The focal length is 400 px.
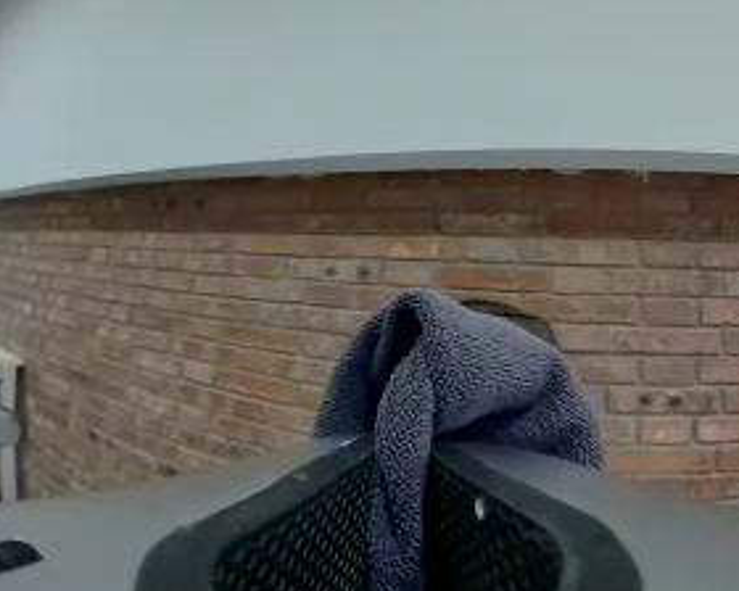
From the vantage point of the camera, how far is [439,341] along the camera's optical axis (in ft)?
0.338

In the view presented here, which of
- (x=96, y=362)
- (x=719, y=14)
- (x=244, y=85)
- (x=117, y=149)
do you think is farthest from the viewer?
(x=96, y=362)

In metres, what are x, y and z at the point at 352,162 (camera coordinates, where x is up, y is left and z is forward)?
(0.281, 0.038, 0.812)

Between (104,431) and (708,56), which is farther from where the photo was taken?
(104,431)

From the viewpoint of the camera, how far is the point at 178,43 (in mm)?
1032

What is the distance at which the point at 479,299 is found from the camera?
80.4cm

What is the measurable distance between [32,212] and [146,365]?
3.492 feet

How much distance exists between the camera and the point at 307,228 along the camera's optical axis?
95.9 cm

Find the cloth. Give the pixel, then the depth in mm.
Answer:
(402, 481), 98 mm

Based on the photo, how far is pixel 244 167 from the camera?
90.6 centimetres

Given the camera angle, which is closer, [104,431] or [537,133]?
[537,133]

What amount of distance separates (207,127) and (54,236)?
0.970m

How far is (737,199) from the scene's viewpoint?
62.4 centimetres

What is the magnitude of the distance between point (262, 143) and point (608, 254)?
31.10 inches

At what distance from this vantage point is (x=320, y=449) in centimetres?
10.2

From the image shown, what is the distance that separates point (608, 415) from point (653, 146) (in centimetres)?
51.3

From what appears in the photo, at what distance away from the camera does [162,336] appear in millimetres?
1089

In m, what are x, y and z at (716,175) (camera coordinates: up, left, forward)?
(0.232, -0.727, 0.642)
